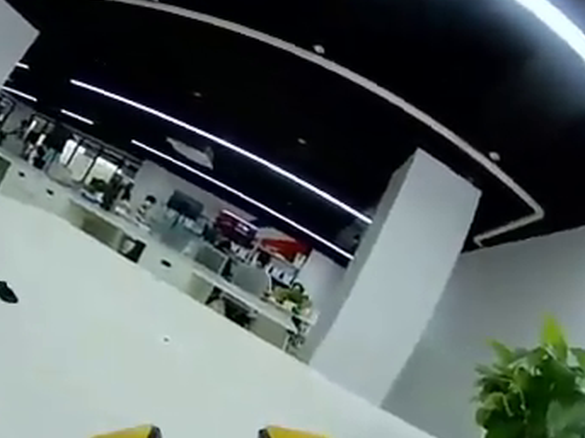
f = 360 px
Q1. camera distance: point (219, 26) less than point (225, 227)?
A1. Yes.

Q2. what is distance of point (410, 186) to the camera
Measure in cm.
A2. Around 268 cm.

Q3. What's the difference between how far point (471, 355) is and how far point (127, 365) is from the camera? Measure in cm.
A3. Around 214 cm.

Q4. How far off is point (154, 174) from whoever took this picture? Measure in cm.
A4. Around 419 cm.

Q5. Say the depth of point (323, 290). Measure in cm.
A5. Around 416 cm.

